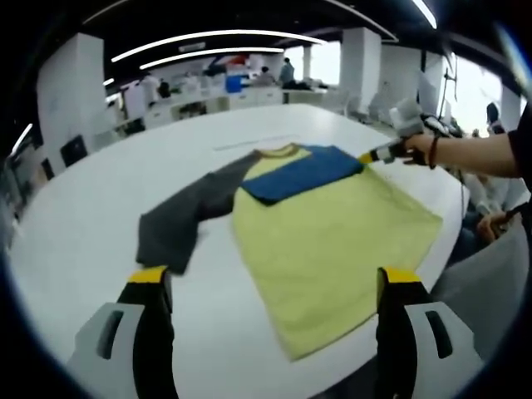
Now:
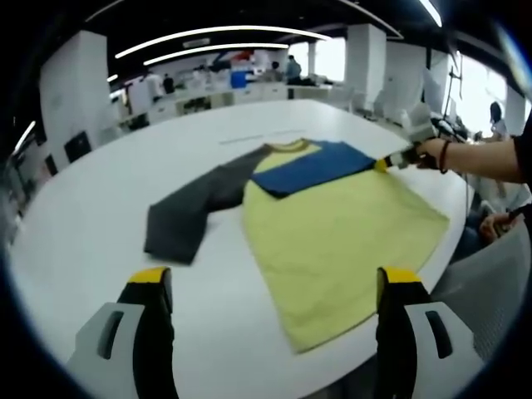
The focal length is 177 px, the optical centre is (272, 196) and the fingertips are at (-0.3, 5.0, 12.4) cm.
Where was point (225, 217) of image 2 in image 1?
[216, 226]
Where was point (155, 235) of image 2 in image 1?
[147, 245]
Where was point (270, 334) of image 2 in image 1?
[265, 341]
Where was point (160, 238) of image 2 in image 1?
[152, 248]
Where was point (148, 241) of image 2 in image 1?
[140, 251]
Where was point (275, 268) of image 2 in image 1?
[268, 275]
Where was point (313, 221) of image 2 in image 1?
[304, 227]
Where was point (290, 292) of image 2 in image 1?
[284, 298]
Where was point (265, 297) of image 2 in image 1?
[259, 304]
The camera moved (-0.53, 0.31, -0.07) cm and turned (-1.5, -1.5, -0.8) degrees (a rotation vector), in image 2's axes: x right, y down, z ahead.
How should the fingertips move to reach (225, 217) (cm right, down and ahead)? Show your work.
In image 1: (216, 226)
Lens distortion: small
Without the rotation = (216, 226) rotated by (1.5, 1.5, 0.8) degrees = (221, 220)
Shift in x = 221 - 225 = -4 px, too small to triangulate
Depth by eye ≈ 27.6 cm
Right of the camera ≈ -7.5 cm
Down from the camera ≈ 3.4 cm
From the fingertips = (right, down, depth) - fingertips = (-7.5, 3.4, 27.6) - (-0.3, 5.0, 12.4) = (-7.2, -1.6, 15.2) cm
Between the fingers? no
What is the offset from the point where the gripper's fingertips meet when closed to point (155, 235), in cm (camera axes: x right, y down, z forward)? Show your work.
In image 1: (147, 245)
Lens distortion: too large to triangulate
Depth by eye ≈ 23.3 cm
Right of the camera ≈ -18.7 cm
Down from the camera ≈ 6.3 cm
From the fingertips = (right, down, depth) - fingertips = (-18.7, 6.3, 23.3) - (-0.3, 5.0, 12.4) = (-18.4, 1.3, 10.9) cm
Between the fingers? no
